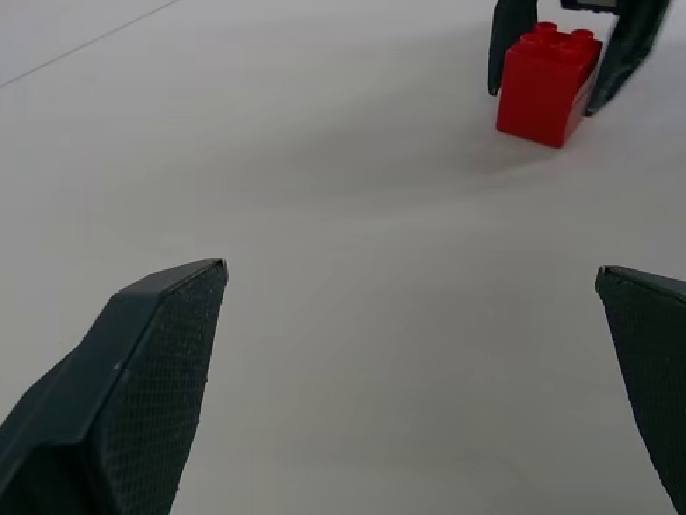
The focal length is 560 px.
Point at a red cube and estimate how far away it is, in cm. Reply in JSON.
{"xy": [550, 63], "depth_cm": 23.1}
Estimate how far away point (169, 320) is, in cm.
7.5
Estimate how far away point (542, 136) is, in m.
0.251
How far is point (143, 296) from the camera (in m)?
0.074
